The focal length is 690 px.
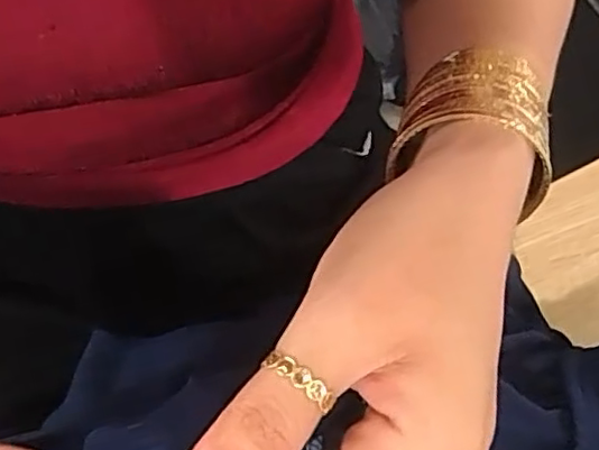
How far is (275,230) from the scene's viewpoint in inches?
16.56

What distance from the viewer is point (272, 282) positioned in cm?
41.9

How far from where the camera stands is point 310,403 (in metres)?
0.15

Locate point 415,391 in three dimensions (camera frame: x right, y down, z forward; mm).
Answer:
(26, 38, 154)

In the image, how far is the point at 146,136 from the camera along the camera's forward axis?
0.34 m

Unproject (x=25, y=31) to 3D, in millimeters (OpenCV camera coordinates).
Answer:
(-85, -60, 220)

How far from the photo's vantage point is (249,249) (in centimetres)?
41.9

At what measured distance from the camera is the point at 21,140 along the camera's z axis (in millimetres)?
316

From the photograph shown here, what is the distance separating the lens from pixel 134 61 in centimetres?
23.5

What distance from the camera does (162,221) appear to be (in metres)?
0.42

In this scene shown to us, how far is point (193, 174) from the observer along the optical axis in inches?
15.76

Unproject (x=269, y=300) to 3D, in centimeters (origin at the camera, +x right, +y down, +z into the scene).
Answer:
(-1.8, 4.6, 42.0)
